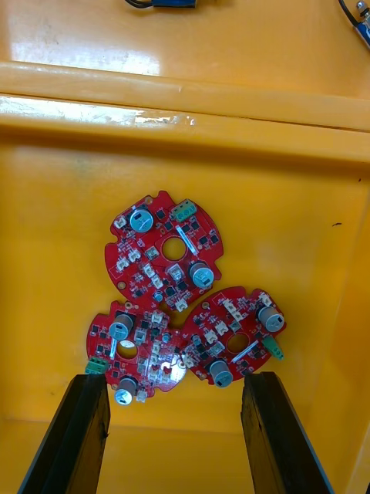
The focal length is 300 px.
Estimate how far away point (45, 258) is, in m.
0.247
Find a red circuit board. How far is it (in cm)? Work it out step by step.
Pixel: (126, 263)
Edge pixels: (118, 288), (209, 216)
Size in pixels = sqrt((209 - 118)**2 + (288 - 216)**2) = 116 px
True size ~ 9.1 cm
Depth = focal length * true size / size in pixels = 300 * 9.1 / 116 = 23.5 cm
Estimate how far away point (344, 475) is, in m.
0.239
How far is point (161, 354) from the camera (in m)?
0.258
